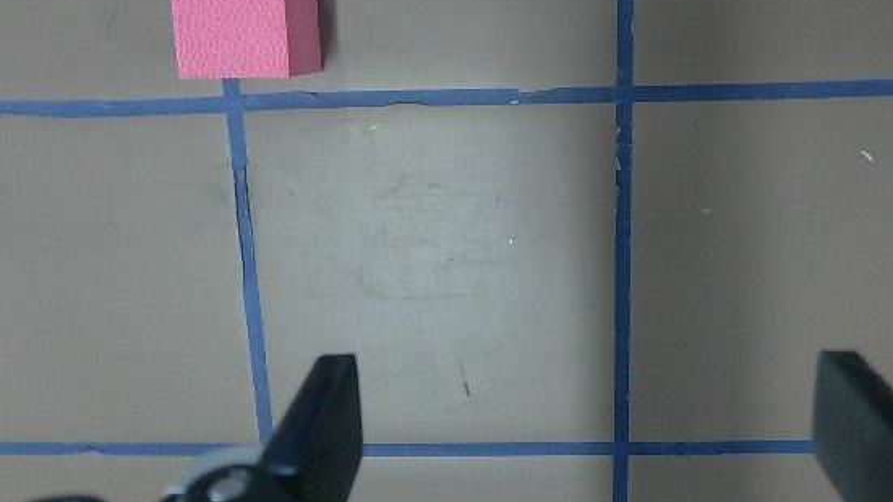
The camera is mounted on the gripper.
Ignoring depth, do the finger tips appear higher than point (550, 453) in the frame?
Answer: Yes.
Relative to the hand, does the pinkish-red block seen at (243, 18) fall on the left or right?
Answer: The pinkish-red block seen at (243, 18) is positioned to the gripper's left.
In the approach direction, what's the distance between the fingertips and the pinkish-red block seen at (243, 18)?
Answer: Looking down the gripper's axis, the fingertips are behind the pinkish-red block seen at (243, 18) by 24.5 centimetres.
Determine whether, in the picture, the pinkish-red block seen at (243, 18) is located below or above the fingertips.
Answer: In the picture, the pinkish-red block seen at (243, 18) is above the fingertips.
